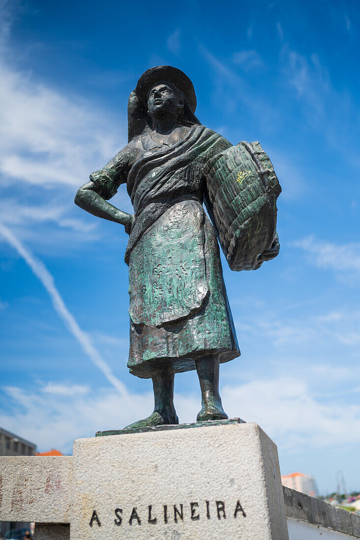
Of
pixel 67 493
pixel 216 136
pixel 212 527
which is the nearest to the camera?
pixel 212 527

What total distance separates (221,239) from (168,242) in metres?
0.48

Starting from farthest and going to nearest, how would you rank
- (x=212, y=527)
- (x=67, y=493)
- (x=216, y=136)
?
(x=216, y=136) > (x=67, y=493) > (x=212, y=527)

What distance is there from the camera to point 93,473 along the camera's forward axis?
9.37ft

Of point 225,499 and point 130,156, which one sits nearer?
point 225,499

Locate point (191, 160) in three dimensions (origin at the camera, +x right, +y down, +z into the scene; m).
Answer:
(0.09, -0.92, 3.92)

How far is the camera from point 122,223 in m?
4.10

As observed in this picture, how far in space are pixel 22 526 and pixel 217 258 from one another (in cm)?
3559

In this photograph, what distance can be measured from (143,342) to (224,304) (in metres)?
0.66

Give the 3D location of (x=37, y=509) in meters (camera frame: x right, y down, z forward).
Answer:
(-0.94, 1.57, 3.07)

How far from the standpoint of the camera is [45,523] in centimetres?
314

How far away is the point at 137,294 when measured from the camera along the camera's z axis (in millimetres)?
3674

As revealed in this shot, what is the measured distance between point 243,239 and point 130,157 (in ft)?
4.56

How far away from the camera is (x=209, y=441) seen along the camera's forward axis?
2.72m

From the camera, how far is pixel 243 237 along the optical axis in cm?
360

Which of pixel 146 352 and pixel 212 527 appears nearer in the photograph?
pixel 212 527

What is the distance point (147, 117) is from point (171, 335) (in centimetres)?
233

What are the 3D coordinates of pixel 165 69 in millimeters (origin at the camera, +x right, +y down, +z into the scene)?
(-141, -1885, 4402)

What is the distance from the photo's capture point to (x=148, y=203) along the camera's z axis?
3.88 meters

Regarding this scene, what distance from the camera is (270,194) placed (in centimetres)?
342

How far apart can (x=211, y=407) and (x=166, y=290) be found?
901mm

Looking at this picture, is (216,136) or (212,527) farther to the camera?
(216,136)

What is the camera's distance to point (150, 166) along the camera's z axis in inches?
156
